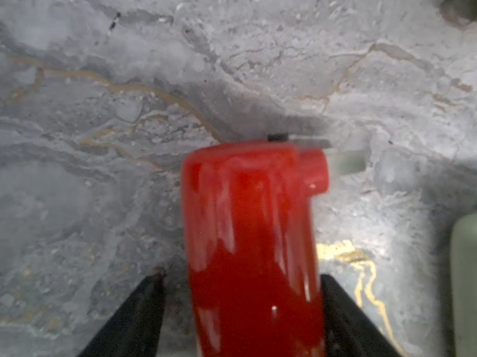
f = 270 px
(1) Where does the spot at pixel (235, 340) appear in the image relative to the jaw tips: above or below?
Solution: Below
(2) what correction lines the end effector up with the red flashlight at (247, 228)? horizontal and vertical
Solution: Right: 0.2 centimeters; up: 4.0 centimeters
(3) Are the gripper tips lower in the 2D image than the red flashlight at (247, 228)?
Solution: Yes
